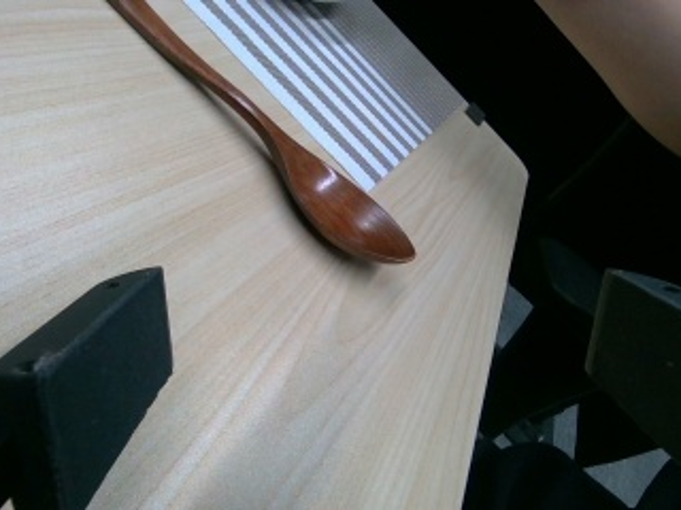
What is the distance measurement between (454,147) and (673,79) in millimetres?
148

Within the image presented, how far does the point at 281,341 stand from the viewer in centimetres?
14.8

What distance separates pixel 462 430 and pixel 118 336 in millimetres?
146

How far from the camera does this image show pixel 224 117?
0.197 metres

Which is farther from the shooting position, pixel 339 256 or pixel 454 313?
pixel 454 313

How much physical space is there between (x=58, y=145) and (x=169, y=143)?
3.8 cm

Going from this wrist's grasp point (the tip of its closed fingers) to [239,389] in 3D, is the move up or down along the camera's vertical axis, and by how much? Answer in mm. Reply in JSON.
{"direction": "down", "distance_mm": 30}

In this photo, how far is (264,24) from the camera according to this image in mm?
276

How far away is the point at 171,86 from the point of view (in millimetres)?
187

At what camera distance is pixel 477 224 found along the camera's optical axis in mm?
307

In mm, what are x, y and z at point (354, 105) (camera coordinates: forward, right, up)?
(291, 9, 94)

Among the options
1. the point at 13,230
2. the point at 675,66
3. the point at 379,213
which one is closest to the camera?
the point at 13,230

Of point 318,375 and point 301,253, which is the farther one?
point 301,253

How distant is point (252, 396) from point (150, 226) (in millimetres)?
60

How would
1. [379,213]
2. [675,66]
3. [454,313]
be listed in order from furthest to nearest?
1. [675,66]
2. [454,313]
3. [379,213]

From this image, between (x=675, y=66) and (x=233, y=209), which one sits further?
(x=675, y=66)

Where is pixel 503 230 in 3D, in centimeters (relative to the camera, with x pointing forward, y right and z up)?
(33.1, 11.7, 1.8)

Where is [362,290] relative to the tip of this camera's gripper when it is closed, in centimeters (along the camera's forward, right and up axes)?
(7.5, 0.0, -0.7)

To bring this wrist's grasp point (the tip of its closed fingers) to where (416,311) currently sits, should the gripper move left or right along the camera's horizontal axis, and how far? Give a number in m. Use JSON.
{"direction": "right", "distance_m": 0.024}

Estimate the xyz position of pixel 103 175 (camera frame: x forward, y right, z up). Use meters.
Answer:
(0.141, -0.073, 0.024)

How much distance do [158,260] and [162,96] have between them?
78 mm

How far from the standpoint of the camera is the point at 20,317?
0.342ft

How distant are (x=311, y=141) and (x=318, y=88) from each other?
57mm

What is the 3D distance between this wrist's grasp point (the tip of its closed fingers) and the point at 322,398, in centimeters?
5.1

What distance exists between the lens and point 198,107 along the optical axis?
0.623 feet

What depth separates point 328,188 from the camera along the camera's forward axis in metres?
0.194

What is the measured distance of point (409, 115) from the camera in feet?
1.124
